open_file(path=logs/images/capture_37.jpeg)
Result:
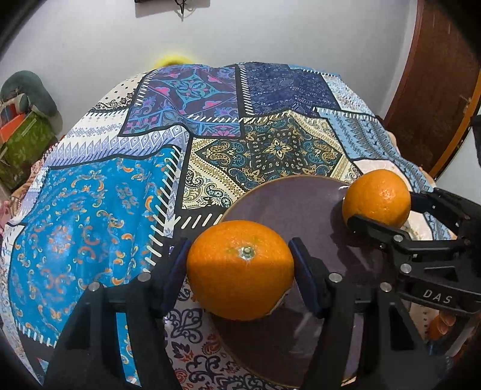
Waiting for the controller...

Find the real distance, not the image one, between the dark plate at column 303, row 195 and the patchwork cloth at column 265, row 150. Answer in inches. 3.5 in
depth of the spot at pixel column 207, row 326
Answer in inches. 4.1 in
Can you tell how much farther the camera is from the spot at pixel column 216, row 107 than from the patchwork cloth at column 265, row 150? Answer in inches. 2.3 in
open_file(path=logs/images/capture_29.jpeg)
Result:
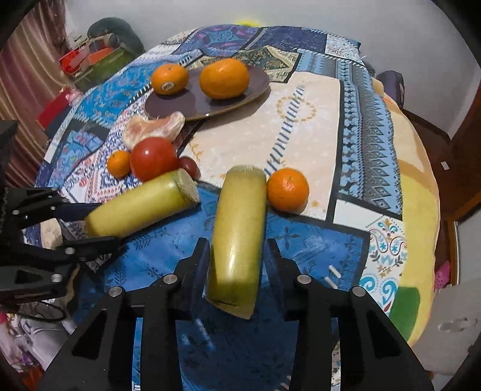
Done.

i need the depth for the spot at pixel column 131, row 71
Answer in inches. 13.6 in
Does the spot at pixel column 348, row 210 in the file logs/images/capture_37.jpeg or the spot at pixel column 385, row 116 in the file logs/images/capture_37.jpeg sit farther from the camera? the spot at pixel column 385, row 116 in the file logs/images/capture_37.jpeg
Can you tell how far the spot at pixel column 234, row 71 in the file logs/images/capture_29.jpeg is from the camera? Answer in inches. 7.4 in
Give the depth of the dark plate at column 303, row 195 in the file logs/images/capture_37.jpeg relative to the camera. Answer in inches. 6.7 in
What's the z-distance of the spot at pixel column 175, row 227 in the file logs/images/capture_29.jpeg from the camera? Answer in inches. 6.1 in
